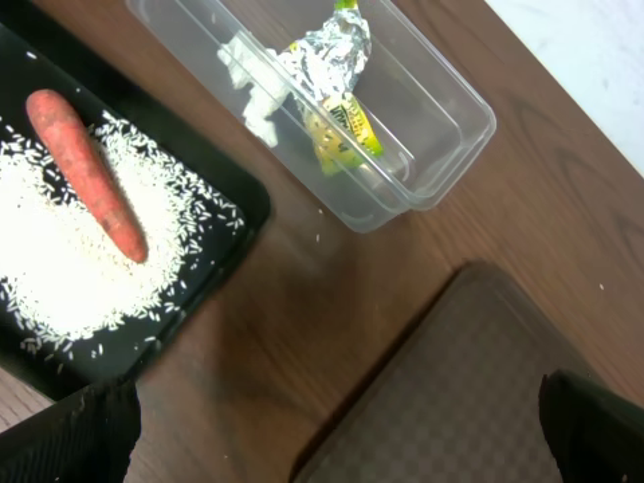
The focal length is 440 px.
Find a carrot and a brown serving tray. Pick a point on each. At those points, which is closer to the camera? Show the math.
Carrot: at (85, 188), depth ≈ 29.0 cm
Brown serving tray: at (493, 389), depth ≈ 38.9 cm
Compare the depths: 29.0 < 38.9
Closer: carrot
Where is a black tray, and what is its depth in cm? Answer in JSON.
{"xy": [239, 213], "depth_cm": 34.7}
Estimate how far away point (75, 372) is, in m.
0.275
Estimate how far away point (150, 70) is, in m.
0.362
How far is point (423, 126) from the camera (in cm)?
40.7
